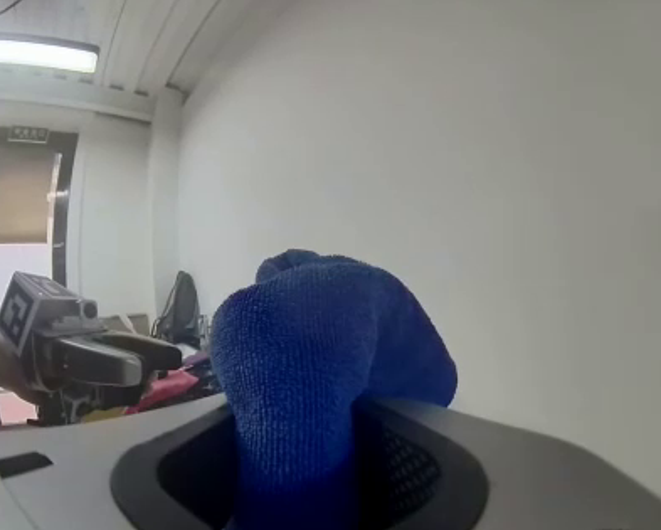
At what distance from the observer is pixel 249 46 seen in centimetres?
102.7

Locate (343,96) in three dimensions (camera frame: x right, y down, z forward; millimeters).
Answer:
(46, -473, 635)

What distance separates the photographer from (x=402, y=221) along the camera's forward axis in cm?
52.8

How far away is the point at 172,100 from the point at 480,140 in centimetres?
223.9

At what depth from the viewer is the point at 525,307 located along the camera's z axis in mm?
375

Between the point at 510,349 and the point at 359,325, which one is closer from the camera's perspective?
the point at 359,325

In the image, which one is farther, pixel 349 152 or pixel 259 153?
pixel 259 153

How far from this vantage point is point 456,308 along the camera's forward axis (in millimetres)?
448

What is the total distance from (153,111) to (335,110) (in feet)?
6.46

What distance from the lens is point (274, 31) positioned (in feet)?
2.90

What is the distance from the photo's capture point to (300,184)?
74.7 centimetres

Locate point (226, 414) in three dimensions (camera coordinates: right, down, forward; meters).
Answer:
(-0.034, 0.052, 0.076)

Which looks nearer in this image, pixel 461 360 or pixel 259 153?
pixel 461 360

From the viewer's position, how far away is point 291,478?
70 mm

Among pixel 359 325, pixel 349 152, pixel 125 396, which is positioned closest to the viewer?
pixel 359 325

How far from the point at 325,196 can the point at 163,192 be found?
149.5 cm

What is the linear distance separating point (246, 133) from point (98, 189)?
1.46 metres

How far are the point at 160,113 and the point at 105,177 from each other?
0.67m

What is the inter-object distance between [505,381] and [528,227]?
262 millimetres

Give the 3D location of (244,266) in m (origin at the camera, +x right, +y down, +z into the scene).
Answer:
(-0.330, 0.008, 0.943)

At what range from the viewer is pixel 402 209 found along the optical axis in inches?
20.85

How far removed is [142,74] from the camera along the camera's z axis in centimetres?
134.3

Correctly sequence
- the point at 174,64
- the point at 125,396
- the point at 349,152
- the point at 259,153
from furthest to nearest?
the point at 174,64
the point at 259,153
the point at 349,152
the point at 125,396
